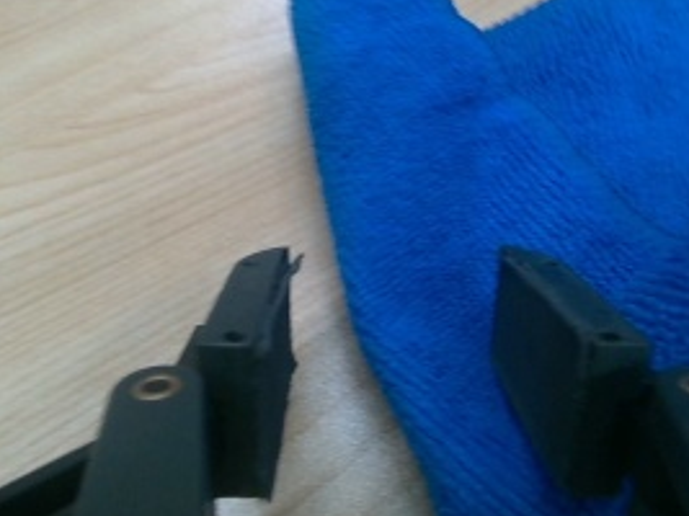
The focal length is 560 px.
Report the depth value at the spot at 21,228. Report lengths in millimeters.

134 mm or so.

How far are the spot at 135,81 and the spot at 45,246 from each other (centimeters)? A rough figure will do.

Looks like 6 cm.

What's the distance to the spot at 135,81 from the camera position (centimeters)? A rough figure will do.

It's 16 cm away.

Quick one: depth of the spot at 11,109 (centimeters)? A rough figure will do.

It's 15 cm away.

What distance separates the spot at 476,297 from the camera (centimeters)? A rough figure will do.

Depth: 10 cm.

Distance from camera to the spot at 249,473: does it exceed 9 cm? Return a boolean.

false

